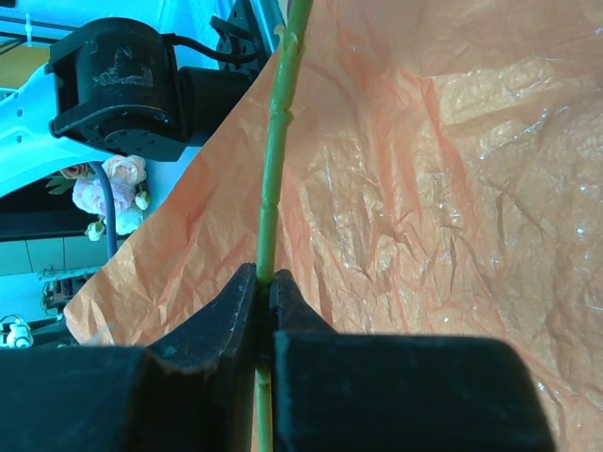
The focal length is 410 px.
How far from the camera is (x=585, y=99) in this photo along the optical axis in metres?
0.141

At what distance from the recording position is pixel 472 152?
0.176 meters

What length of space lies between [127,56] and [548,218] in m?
0.251

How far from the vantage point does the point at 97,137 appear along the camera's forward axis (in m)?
0.269

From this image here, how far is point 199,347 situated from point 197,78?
26.7 centimetres

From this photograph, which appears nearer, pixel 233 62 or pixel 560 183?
pixel 560 183

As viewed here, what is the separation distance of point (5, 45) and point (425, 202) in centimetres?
63.4

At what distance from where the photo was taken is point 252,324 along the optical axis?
0.296ft

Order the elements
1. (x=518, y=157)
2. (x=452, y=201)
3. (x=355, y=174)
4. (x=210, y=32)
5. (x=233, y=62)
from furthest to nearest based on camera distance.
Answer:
1. (x=210, y=32)
2. (x=233, y=62)
3. (x=355, y=174)
4. (x=452, y=201)
5. (x=518, y=157)

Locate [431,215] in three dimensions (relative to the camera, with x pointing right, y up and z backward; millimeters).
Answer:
(62, 5, -196)

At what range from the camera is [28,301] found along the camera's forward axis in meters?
1.957

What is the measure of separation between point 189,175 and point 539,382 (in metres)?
0.217

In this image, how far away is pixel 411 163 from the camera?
20.6cm

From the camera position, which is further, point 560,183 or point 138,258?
point 138,258

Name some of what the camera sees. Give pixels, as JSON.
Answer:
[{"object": "flower stem", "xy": [275, 160]}]

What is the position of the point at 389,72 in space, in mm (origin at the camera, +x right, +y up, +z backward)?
(46, 81, -214)

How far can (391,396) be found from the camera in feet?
0.105

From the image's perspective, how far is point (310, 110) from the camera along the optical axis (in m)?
0.262
